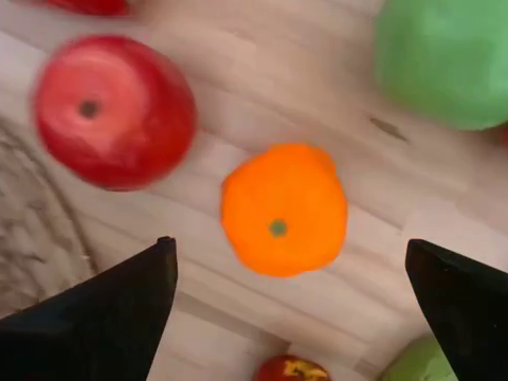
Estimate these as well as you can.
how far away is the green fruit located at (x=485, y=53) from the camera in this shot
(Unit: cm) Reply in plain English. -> That's 12.4 centimetres.
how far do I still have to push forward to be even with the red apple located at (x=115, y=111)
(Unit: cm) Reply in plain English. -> 5.8 centimetres.
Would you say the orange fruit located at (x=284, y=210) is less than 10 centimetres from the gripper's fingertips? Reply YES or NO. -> YES.
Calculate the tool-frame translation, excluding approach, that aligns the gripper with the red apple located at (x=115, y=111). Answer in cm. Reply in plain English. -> The gripper should go 7.6 centimetres to the left and 3.6 centimetres up.
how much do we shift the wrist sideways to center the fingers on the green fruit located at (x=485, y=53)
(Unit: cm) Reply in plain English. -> Looks like 7.0 centimetres to the right.
